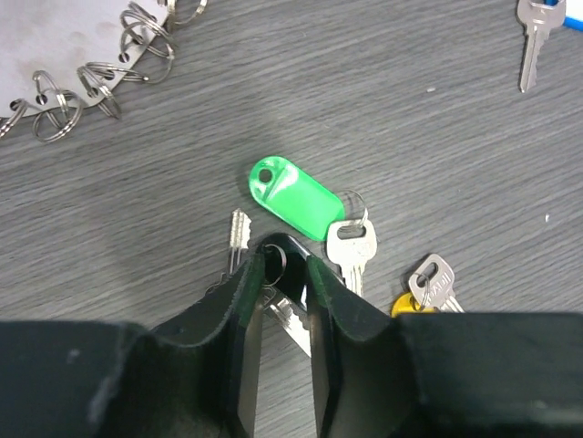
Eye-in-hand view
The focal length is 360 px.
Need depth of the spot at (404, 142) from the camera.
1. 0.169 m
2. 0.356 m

1

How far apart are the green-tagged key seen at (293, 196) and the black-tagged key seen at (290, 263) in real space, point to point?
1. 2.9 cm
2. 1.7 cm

1

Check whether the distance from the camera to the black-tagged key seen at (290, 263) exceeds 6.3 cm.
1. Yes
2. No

1

